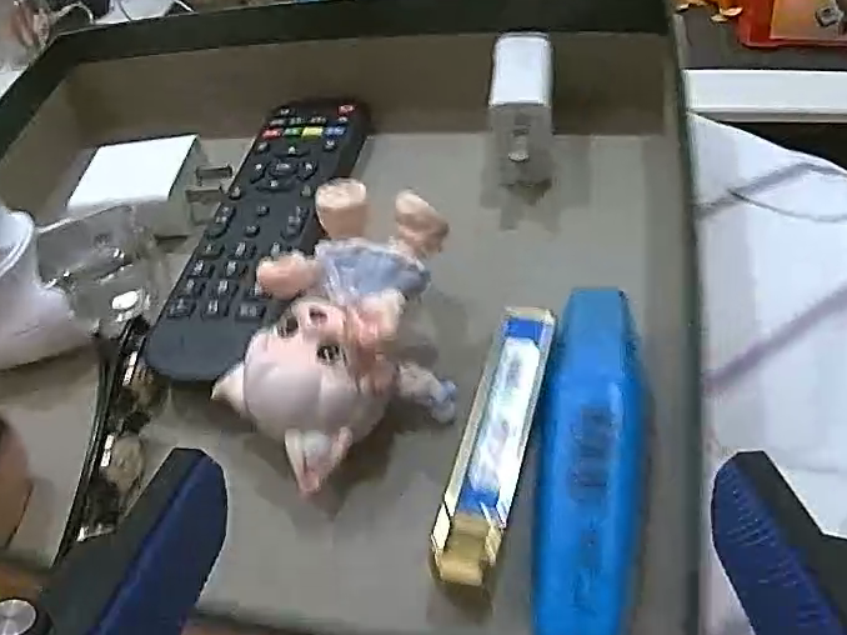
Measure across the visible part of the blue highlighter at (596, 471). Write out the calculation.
True size ≈ 2.8 cm
Endpoints: (539, 467), (645, 475)
Size in the image = √((645 − 539)² + (475 − 467)²) = 106 px
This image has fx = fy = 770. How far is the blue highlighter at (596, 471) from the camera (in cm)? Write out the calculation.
Distance from the camera = focal length × true size ÷ size in the image = 770 × 2.8 ÷ 106 = 20.3 cm
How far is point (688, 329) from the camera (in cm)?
18.0
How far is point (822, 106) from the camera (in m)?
0.789
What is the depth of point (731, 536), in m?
0.104
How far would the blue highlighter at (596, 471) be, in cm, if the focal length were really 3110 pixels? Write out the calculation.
Distance from the camera = focal length × true size ÷ size in the image = 3110 × 2.8 ÷ 106 = 82.2 cm
